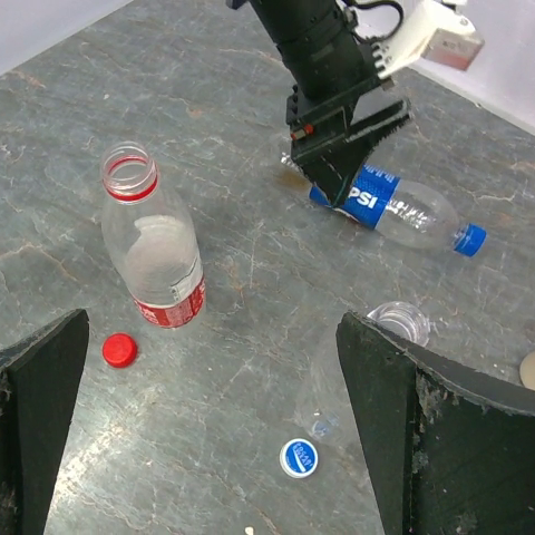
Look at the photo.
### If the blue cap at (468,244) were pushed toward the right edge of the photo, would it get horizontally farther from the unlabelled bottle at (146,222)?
yes

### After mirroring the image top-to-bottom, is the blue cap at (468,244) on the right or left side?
right

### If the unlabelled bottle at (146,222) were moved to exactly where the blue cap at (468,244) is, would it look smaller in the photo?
yes

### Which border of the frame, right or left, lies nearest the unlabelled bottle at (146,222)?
left

